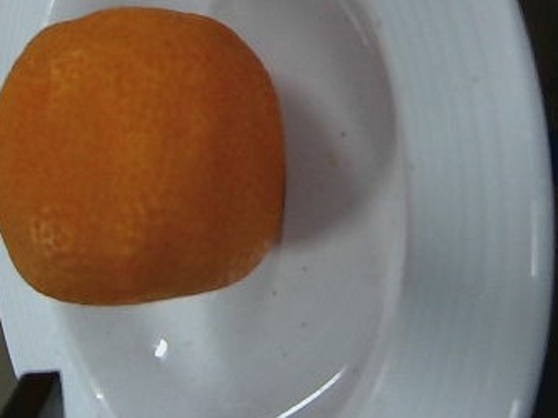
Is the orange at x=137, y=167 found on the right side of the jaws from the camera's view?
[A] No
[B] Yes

[A]

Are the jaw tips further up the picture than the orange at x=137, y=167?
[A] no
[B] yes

[A]

